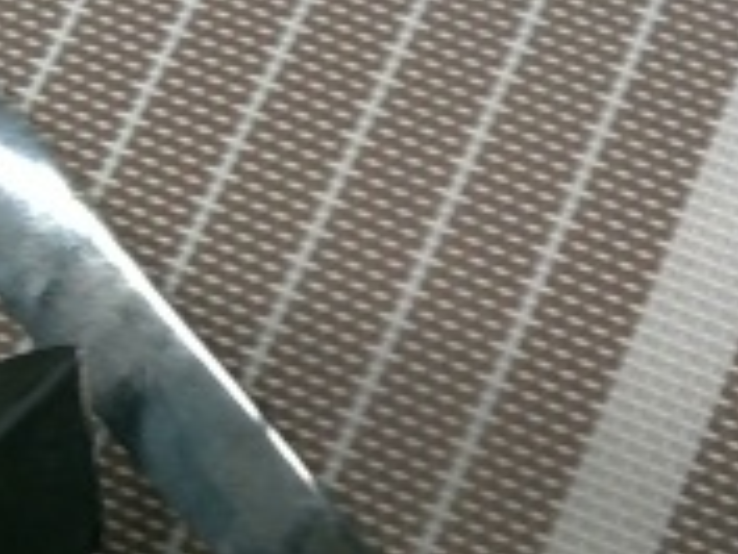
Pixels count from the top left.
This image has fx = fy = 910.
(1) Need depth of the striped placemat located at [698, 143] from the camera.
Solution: About 10 centimetres.
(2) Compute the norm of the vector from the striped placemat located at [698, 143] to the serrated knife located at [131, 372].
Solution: About 7 centimetres.
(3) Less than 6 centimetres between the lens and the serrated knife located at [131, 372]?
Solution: No.
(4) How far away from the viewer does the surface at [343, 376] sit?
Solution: About 10 centimetres.
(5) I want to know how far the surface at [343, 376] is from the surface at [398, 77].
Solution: About 4 centimetres.
